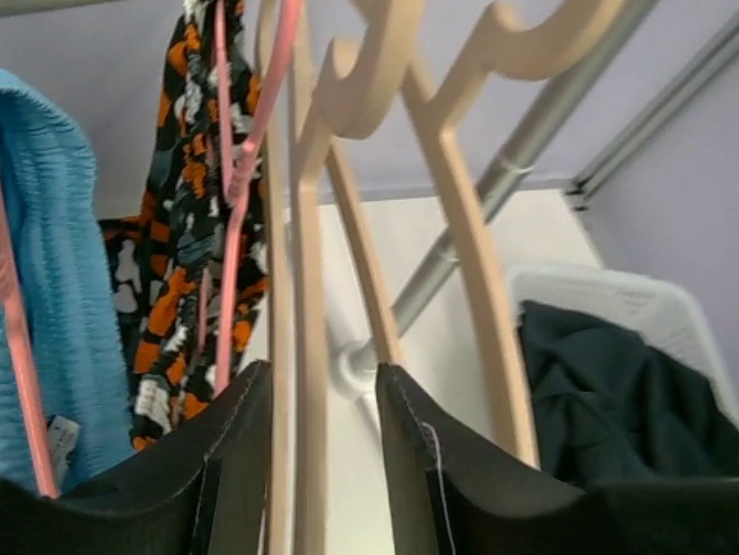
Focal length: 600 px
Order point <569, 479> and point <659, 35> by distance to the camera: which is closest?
point <569, 479>
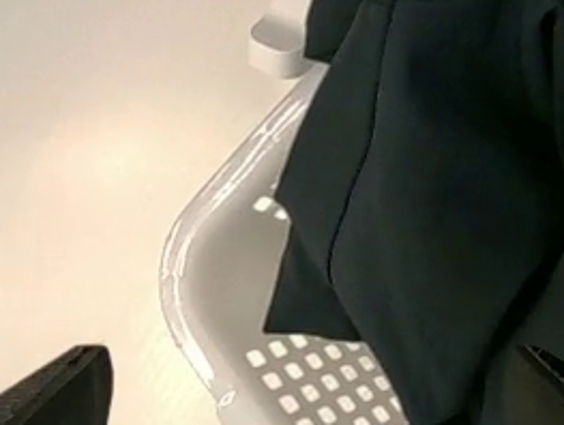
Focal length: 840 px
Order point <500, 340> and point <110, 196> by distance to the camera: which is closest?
point <500, 340>
